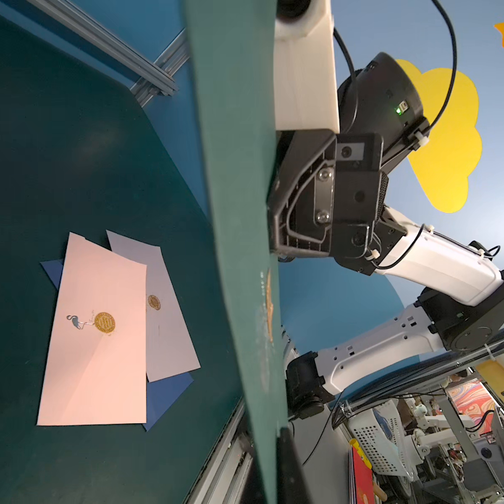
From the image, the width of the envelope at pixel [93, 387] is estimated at 10.6cm.
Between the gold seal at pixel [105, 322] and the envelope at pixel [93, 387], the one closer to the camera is the envelope.
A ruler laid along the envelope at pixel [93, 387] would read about 21.1cm.
